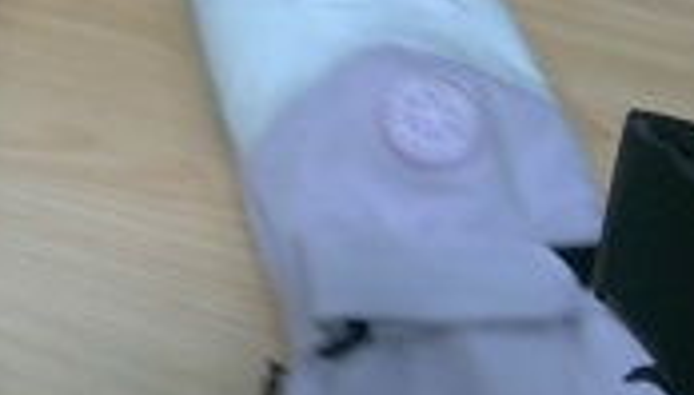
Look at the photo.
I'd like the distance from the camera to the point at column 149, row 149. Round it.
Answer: approx. 28 centimeters
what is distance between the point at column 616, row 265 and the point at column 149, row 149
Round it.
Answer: approx. 21 centimeters
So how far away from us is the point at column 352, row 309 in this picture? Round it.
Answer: approx. 21 centimeters
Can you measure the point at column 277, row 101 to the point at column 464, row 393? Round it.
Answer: approx. 10 centimeters
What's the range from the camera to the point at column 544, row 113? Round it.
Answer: approx. 27 centimeters
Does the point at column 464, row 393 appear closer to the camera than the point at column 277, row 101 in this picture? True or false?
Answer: true
